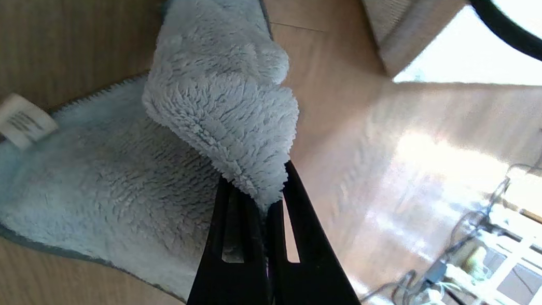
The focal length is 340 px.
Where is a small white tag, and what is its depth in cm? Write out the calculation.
Location: (21, 120)
Edge pixels: (9, 141), (35, 105)
Span in pixels = sqrt((35 - 9)^2 + (141 - 105)^2) = 44 px
Actual span ≈ 2.4 cm
Depth = focal length * actual span / span in pixels = 340 * 2.4 / 44 = 18.5 cm
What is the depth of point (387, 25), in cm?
30.9
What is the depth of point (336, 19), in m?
0.296
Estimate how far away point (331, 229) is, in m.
0.497
